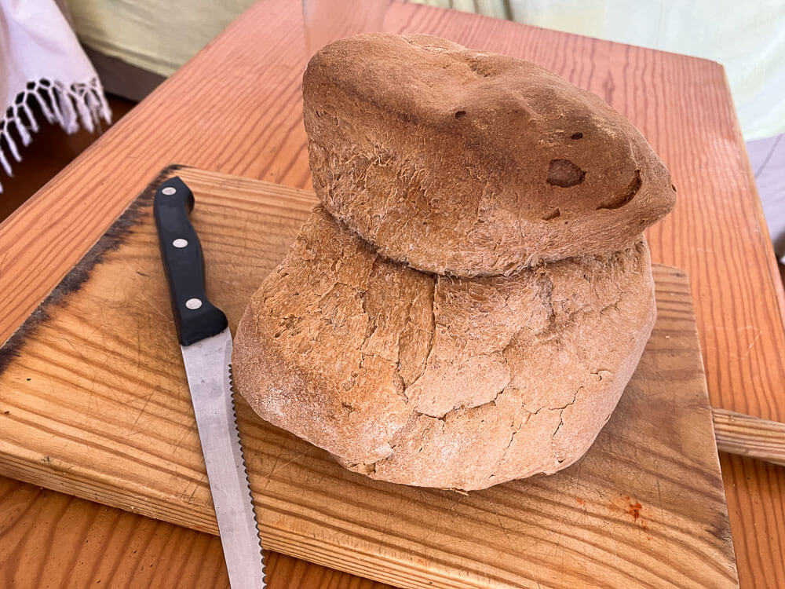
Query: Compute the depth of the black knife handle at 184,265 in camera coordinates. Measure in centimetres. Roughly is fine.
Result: Depth: 67 centimetres.
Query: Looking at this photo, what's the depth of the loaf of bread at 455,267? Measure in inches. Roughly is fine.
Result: The depth is 21 inches.
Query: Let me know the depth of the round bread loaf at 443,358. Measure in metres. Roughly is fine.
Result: 0.53 metres, roughly.
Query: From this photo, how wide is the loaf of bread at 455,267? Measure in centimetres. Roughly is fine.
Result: Best guess: 23 centimetres.
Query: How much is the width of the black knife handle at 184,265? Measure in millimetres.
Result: About 26 millimetres across.
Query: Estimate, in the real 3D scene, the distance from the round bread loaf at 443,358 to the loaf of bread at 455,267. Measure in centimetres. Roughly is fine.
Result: Straight line: 5 centimetres.
